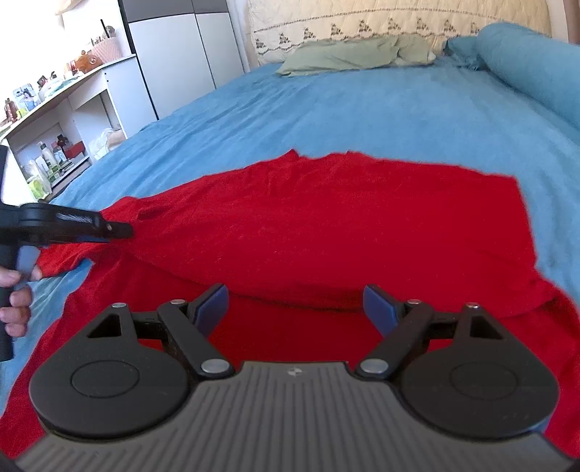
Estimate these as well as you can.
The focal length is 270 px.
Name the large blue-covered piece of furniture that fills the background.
A bed.
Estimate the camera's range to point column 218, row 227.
Approx. 11 in.
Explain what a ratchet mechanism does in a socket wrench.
It lets the handle swing back freely while turning the fastener in only one direction.
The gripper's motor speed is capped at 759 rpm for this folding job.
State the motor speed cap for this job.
The motor speed is capped at 759 rpm.
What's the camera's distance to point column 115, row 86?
Approx. 28 in.
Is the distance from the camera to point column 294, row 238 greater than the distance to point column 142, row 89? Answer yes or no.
No.
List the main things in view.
Red garment, bed, pillow, headboard, black gripper, white shelving, cabinet, part of a hand, small items on shelves.
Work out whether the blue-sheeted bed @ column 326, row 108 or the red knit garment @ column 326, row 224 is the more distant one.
The blue-sheeted bed.
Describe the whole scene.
A red garment is spread out on a bed with blue bedding, with a black gripper in the foreground. A pale green pillow lies near a patterned headboard at the back. On the left, part of a hand is next to a black device, and white shelving with small items stands beside a cabinet.
